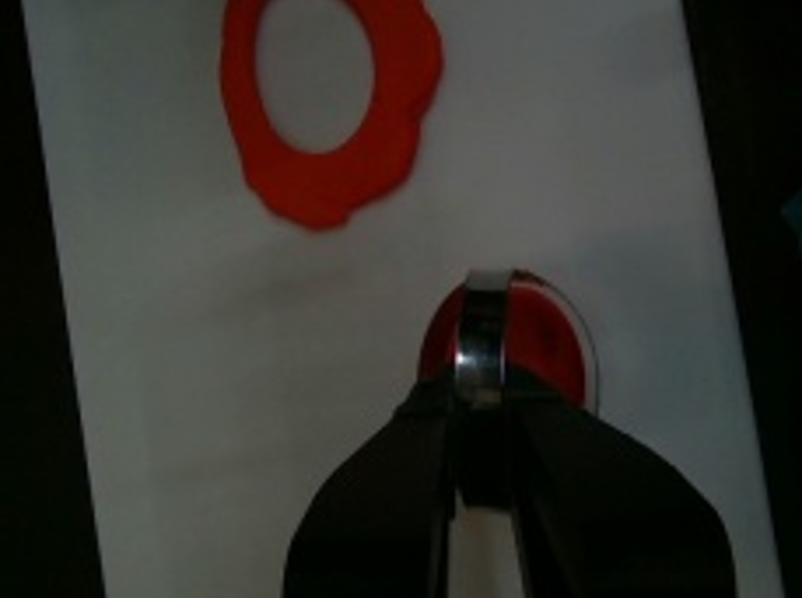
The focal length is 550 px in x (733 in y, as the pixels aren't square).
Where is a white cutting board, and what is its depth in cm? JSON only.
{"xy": [232, 354], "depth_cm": 22.8}
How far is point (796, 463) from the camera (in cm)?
19.3
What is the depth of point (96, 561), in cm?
24.1
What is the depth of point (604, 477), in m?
0.084
